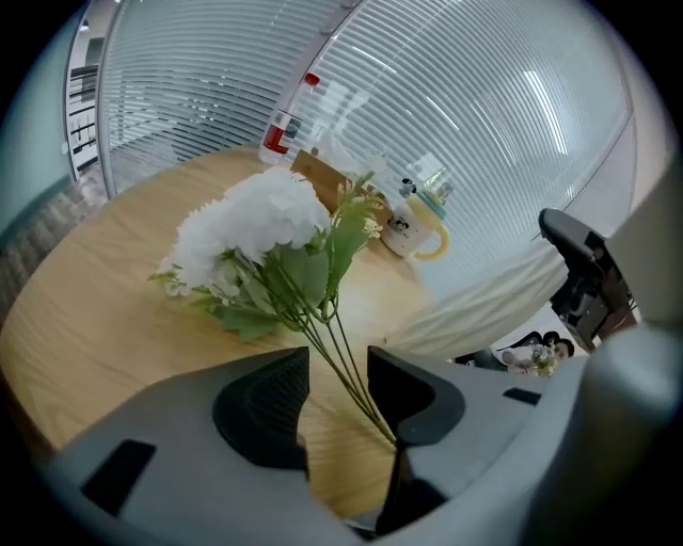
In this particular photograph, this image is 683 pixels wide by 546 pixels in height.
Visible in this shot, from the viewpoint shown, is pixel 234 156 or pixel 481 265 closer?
pixel 234 156

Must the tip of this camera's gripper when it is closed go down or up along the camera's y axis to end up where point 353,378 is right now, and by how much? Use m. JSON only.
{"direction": "down", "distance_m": 0.057}

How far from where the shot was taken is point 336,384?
0.135 metres

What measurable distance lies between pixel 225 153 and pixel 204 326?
0.381 meters

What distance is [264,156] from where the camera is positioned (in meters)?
0.318

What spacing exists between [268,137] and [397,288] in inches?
17.58

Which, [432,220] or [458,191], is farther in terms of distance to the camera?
[458,191]

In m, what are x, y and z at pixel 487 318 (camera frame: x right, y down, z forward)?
(0.130, 0.042, 0.111)

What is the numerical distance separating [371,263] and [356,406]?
0.240 metres

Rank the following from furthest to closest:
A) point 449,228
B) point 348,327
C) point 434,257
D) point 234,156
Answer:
point 449,228 > point 434,257 > point 234,156 > point 348,327

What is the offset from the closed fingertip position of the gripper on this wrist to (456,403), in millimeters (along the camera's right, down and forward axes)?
(28, -12, -75)

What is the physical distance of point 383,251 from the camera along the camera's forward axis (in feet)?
1.255

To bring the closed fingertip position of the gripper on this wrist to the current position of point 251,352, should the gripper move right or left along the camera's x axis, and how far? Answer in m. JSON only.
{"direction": "left", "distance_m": 0.084}

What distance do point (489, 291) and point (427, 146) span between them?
1.538ft

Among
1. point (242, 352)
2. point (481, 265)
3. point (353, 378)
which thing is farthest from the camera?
point (481, 265)

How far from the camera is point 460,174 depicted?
1.302 ft

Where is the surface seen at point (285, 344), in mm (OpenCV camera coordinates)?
(-51, 68, 137)

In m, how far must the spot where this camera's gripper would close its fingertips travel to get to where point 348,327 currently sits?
0.079

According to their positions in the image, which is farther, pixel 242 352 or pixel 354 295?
pixel 354 295

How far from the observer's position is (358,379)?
14.5 cm

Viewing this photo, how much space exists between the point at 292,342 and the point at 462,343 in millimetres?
164

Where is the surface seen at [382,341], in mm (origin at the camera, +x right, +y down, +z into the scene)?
(56, 94, 200)

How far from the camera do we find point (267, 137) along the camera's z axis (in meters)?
0.291

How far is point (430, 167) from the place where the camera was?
1.319ft

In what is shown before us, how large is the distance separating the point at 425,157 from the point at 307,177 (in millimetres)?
361

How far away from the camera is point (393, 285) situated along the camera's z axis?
1.016 feet

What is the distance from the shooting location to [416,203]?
34.1 centimetres
